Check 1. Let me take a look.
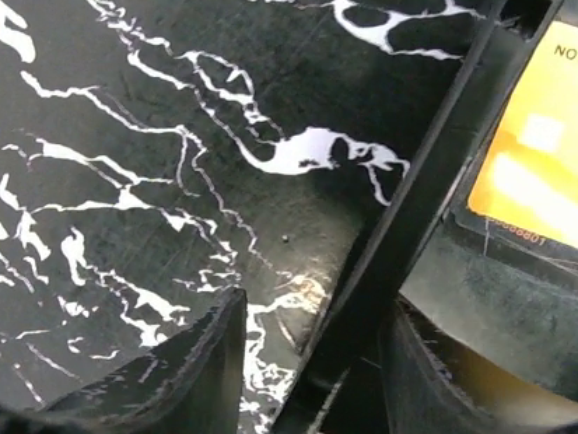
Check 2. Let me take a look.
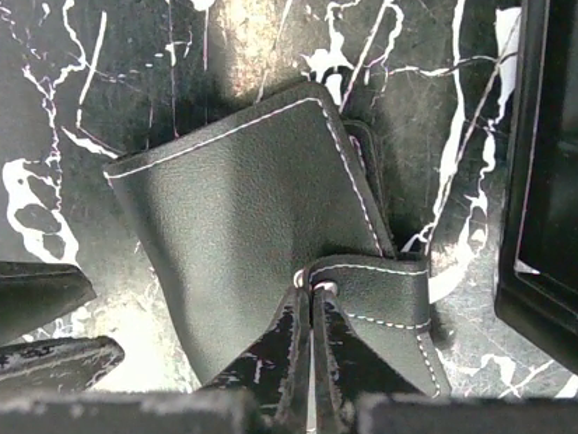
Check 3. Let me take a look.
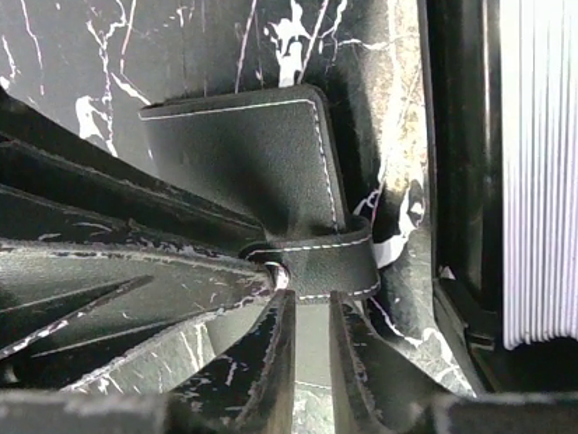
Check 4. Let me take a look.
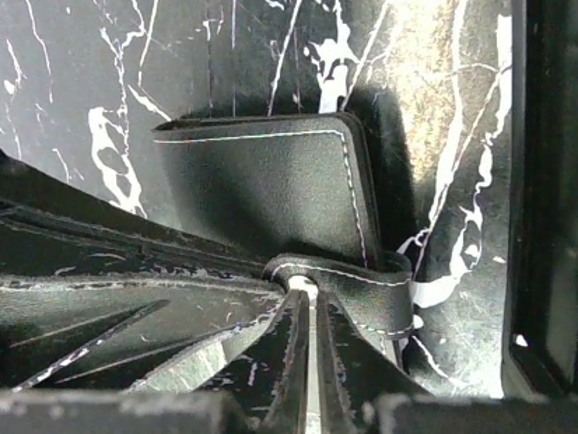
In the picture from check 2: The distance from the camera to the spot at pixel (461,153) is 141mm.
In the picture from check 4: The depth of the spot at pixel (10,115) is 248mm.
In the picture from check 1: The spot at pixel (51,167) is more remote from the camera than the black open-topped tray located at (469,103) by 106mm.
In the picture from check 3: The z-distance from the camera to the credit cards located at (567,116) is 72mm.
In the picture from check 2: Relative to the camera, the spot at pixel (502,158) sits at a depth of 139mm.
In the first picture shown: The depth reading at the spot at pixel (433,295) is 183mm.
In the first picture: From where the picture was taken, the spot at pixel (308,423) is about 142mm away.
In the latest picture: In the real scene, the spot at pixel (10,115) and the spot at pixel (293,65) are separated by 158mm, point to point.
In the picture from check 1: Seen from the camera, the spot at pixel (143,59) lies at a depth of 194mm.
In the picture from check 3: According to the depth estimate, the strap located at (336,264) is 157mm from the camera.
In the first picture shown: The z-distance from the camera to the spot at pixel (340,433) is 177mm.
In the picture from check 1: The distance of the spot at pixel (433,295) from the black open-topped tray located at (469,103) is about 90mm.
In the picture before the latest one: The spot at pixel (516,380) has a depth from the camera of 96mm.
